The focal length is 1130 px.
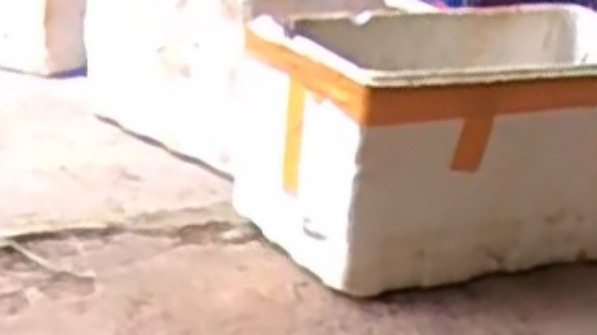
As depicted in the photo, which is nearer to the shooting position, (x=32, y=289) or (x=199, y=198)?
(x=32, y=289)

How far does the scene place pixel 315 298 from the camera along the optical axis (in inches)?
67.20

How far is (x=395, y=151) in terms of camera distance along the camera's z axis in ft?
5.285

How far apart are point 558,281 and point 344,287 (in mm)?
377

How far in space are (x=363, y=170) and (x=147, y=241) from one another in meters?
0.485

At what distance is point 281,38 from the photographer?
70.33 inches

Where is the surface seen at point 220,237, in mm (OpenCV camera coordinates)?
(-132, 118, 1908)

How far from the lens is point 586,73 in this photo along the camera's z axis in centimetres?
184.3

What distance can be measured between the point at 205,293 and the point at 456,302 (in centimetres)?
38.3

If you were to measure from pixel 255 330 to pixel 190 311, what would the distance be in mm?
128

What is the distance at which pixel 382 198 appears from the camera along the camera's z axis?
161.3cm

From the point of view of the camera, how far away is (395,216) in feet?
5.320

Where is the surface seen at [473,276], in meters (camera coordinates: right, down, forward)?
(0.272, 0.169, 1.746)

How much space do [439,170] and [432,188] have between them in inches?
1.15

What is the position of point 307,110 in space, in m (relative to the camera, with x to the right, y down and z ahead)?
(0.013, -0.082, 1.631)

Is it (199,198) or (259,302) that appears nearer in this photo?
(259,302)

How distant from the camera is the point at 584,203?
1.792m

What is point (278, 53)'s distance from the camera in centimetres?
179.9

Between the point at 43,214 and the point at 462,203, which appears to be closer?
the point at 462,203

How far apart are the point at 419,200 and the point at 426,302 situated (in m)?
0.171

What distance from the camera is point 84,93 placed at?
2.688 meters
